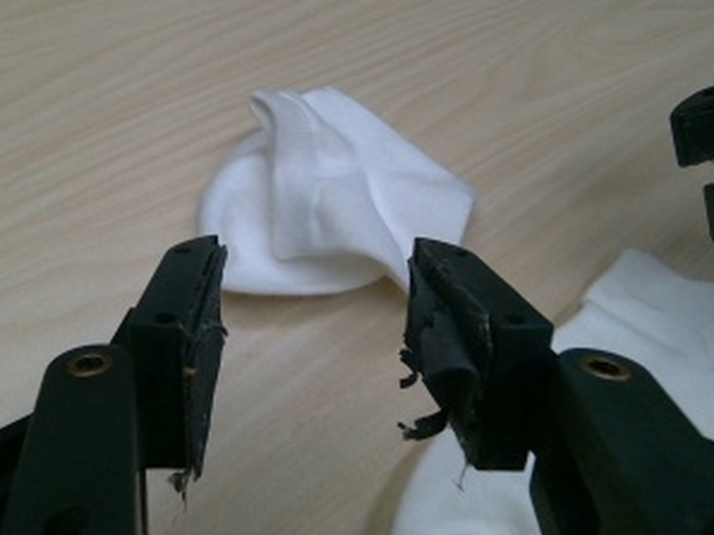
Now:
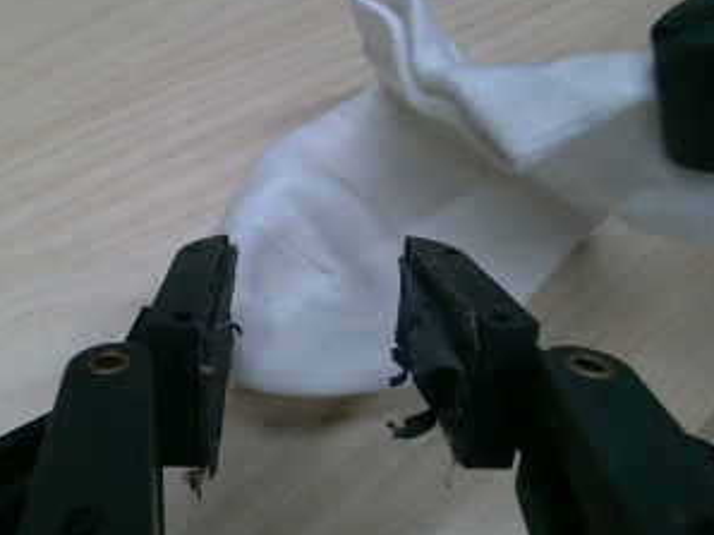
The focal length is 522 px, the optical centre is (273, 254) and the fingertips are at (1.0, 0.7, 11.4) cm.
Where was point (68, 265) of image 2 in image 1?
[80, 237]
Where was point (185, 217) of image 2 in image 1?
[168, 201]
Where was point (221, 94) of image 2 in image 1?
[192, 114]
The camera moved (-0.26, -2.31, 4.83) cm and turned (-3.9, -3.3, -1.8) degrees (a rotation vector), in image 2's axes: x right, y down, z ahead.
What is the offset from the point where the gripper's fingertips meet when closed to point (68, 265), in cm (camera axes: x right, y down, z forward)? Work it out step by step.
Same point in image 1: (80, 237)
Lens distortion: small
With the camera's turn undone = (80, 237) rotated by (3.9, 3.3, 1.8) degrees = (114, 196)
Shift in y = 196 - 265 = -69 px
Pixels from centre = 196 - 254 = -58 px
Depth = (focal length · move down - pixels from centre · move ahead) / shift = (522 · (-2.31) - (-58) · 4.83) / (-69) = (-1205.82 - (-280.14)) / (-69) = -925.68 / (-69) = 13.4 cm
Right of the camera = (x - centre x) · depth / focal length = (68 - 273) · 13.4 / 522 = -5.3 cm
Down from the camera = (y - centre y) · depth / focal length = (265 - 254) · 13.4 / 522 = 0.3 cm
Offset = (right, down, depth) - fingertips = (-5.3, 0.3, 13.4) - (1.0, 0.7, 11.4) = (-6.3, -0.4, 2.0) cm
Between the fingers? no
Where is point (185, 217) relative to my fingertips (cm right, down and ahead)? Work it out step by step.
Same point in image 1: (168, 201)
Lens distortion: small
With the camera's turn undone = (168, 201) rotated by (3.9, 3.3, 1.8) degrees = (200, 163)
Shift in y = 163 - 217 = -54 px
Pixels from centre = 163 - 254 = -91 px
Depth = (focal length · move down - pixels from centre · move ahead) / shift = (522 · (-2.31) - (-91) · 4.83) / (-54) = (-1205.82 - (-439.53)) / (-54) = -766.29 / (-54) = 14.2 cm
Right of the camera = (x - centre x) · depth / focal length = (185 - 273) · 14.2 / 522 = -2.4 cm
Down from the camera = (y - centre y) · depth / focal length = (217 - 254) · 14.2 / 522 = -1.0 cm
Offset = (right, down, depth) - fingertips = (-2.4, -1.0, 14.2) - (1.0, 0.7, 11.4) = (-3.4, -1.7, 2.8) cm
Between the fingers? no
